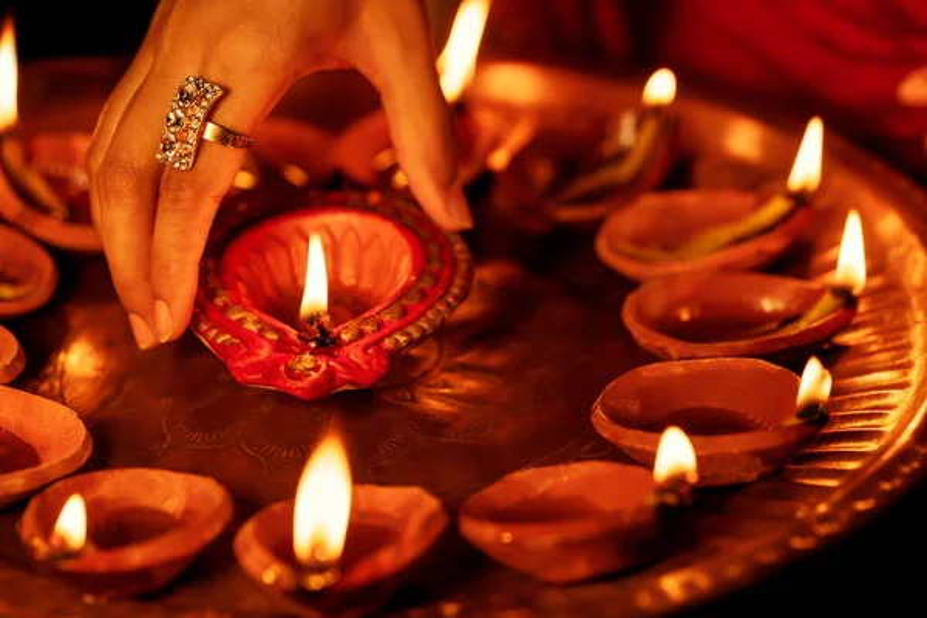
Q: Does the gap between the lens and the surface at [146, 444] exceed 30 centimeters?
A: yes
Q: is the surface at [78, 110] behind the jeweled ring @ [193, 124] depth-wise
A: yes
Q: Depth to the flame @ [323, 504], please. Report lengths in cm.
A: About 44.6 centimeters from the camera.
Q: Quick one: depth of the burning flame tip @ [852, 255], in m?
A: About 0.531 meters from the camera.
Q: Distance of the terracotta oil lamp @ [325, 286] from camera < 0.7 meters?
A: yes
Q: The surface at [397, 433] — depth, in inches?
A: Maybe 20.0 inches.
